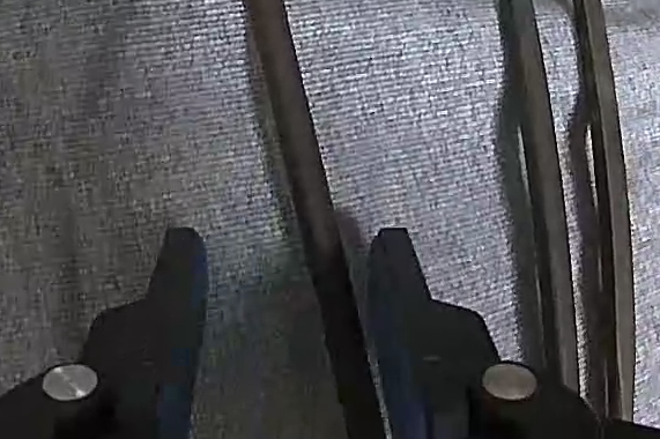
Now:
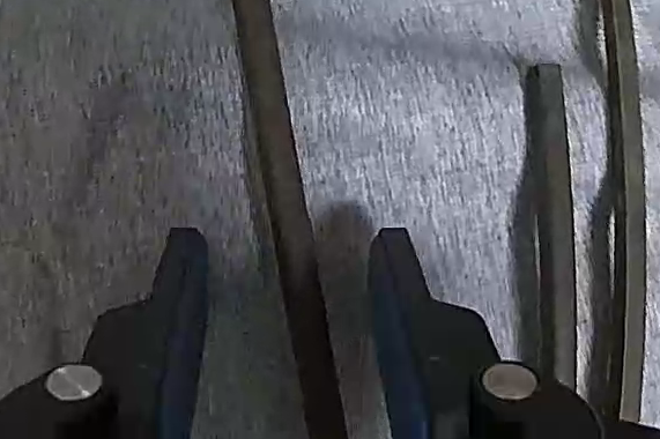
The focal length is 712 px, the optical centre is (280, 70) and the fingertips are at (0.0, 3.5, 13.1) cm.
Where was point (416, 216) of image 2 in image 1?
[407, 128]
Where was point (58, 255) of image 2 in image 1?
[71, 166]
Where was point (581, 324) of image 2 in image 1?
[571, 232]
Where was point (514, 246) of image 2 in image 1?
[501, 158]
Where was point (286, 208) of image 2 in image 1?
[289, 105]
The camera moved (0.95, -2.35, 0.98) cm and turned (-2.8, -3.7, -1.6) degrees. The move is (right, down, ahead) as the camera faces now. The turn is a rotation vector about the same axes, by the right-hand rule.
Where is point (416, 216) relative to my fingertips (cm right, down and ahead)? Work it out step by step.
Same point in image 1: (407, 128)
Lens distortion: small
With the camera's turn undone = (407, 128) rotated by (2.8, 3.7, 1.6) degrees = (453, 98)
Disparity in y = 98 − 216 = -118 px
Pixels from centre = 98 − 70 = 28 px
Depth = (focal length × move down − pixels from centre × move ahead) ÷ disparity = (712 × (-2.35) − 28 × 0.98) ÷ (-118) = (-1673.2 − 27.44) ÷ (-118) = -1700.64 ÷ (-118) = 14.4 cm
Right of the camera = (x − centre x) × depth ÷ focal length = (416 − 280) × 14.4 ÷ 712 = 2.8 cm
Down from the camera = (y − centre y) × depth ÷ focal length = (216 − 70) × 14.4 ÷ 712 = 3.0 cm
From the fingertips = (right, down, depth) − fingertips = (2.8, 3.0, 14.4) − (0.0, 3.5, 13.1) = (2.8, -0.5, 1.3) cm
Would closing now pinch that exact spot? maybe
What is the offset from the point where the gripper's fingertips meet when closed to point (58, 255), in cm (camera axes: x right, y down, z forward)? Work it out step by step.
Same point in image 1: (71, 166)
Lens distortion: large, but it mostly cancels out here
With the camera's turn undone = (71, 166) rotated by (2.8, 3.7, 1.6) degrees = (119, 124)
Disparity in y = 124 − 255 = -131 px
Pixels from centre = 124 − 70 = 54 px
Depth = (focal length × move down − pixels from centre × move ahead) ÷ disparity = (712 × (-2.35) − 54 × 0.98) ÷ (-131) = (-1673.2 − 52.92) ÷ (-131) = -1726.12 ÷ (-131) = 13.2 cm
Right of the camera ≈ -4.3 cm
Down from the camera ≈ 3.6 cm
From the fingertips = (right, down, depth) − fingertips = (-4.3, 3.6, 13.2) − (0.0, 3.5, 13.1) = (-4.3, 0.1, 0.1) cm
Would closing now pinch that exact spot? maybe
